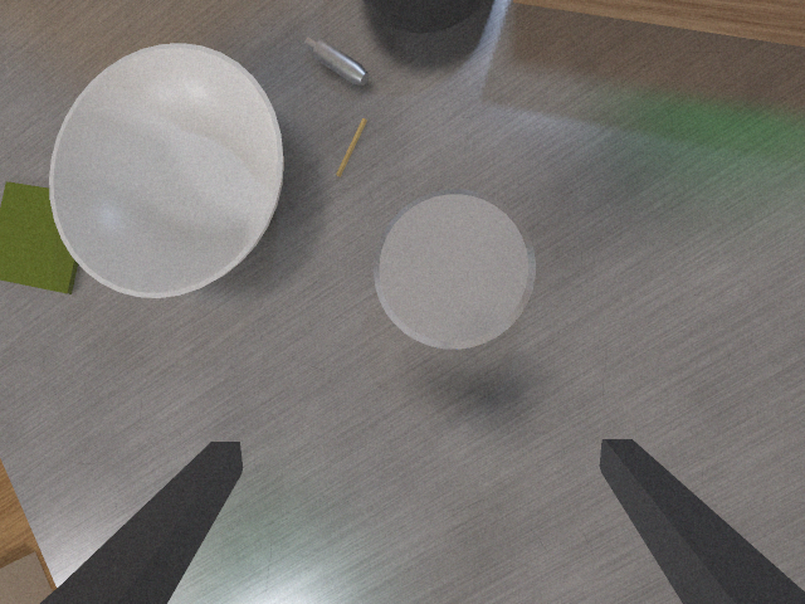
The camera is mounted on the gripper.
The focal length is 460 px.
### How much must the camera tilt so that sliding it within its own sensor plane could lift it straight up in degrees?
Approximately 79°.

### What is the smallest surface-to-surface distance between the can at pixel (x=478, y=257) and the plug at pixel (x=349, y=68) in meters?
Approximately 0.09 m.

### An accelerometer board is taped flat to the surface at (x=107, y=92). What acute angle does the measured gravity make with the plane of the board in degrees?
Approximately 25°.

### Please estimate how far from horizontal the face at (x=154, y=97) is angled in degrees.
Approximately 47°.

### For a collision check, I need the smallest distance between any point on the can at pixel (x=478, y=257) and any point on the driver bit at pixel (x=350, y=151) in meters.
Approximately 0.05 m.

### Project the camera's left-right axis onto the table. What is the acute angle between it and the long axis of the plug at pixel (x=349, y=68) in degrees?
Approximately 37°.

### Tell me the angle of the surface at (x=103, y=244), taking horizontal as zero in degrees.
Approximately 53°.

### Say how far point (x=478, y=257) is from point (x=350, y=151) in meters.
Approximately 0.11 m.

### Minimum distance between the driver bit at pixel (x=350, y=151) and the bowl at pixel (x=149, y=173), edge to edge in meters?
Approximately 0.03 m.

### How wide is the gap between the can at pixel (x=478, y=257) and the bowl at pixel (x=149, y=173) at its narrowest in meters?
Approximately 0.06 m.

